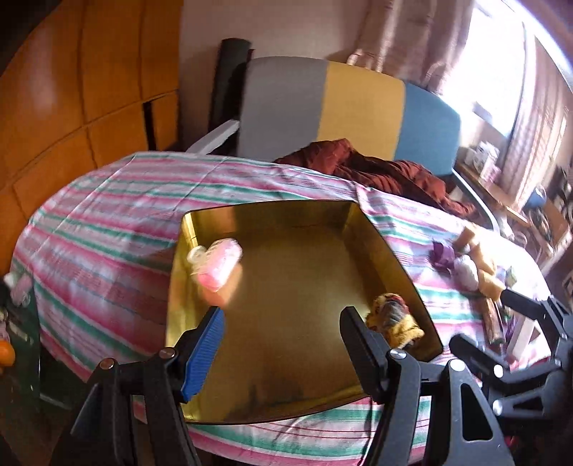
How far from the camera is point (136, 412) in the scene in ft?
0.50

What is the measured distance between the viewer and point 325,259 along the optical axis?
0.33 metres

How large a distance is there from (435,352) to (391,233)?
0.25 m

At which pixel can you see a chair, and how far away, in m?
(362,107), 0.799 m

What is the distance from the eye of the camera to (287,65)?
0.75 meters

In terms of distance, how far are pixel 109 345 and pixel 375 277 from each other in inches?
15.11

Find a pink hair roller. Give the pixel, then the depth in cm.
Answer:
[216,267], 26.2 cm

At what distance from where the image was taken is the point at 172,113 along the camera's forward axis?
101.6 centimetres

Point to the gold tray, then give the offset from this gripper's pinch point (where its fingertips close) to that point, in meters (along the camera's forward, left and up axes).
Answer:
(390, 265), offset (0.148, -0.150, 0.014)

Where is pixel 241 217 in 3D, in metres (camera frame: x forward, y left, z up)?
(0.333, 0.061, 0.050)

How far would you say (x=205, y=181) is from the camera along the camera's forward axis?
462 mm

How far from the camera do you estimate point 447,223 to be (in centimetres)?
45.9

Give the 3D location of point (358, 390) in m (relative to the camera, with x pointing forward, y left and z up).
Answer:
(0.194, -0.083, -0.152)

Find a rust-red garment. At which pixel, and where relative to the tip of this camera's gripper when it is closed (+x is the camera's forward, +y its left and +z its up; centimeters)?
[376, 172], offset (47.5, -29.3, 27.5)

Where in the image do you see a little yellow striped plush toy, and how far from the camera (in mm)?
[394,318], 202 mm

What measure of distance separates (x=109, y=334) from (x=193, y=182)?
36.5cm

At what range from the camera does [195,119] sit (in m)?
1.15

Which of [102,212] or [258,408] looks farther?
[102,212]

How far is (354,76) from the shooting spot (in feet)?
2.40

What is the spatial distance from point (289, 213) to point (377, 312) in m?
0.20

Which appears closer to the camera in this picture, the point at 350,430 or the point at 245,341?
the point at 350,430
